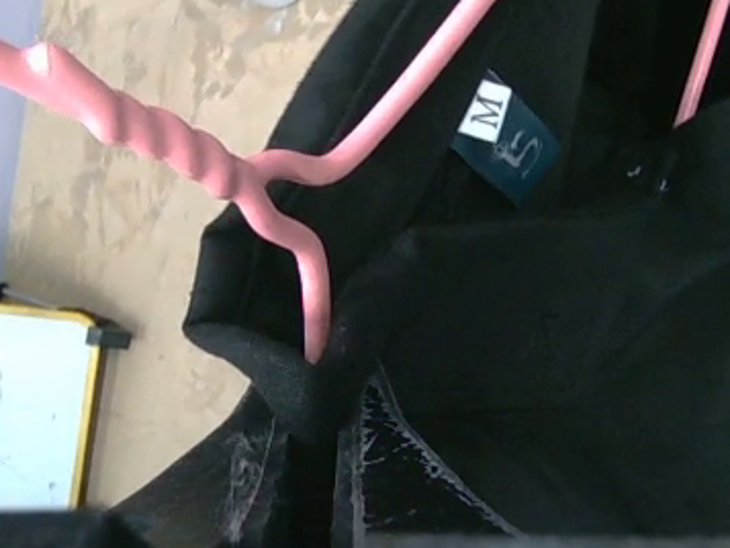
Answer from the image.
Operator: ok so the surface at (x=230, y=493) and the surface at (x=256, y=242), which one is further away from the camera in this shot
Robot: The surface at (x=256, y=242) is further.
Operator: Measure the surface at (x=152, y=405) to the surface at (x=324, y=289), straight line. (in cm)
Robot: Around 51.3 centimetres, point to point.
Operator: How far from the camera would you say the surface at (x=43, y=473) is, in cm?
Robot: Depth: 58.9 centimetres.
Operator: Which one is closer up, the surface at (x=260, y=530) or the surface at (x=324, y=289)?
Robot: Pretty sure it's the surface at (x=260, y=530).
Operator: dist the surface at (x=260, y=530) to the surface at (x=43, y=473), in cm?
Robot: That's roughly 57.8 centimetres.
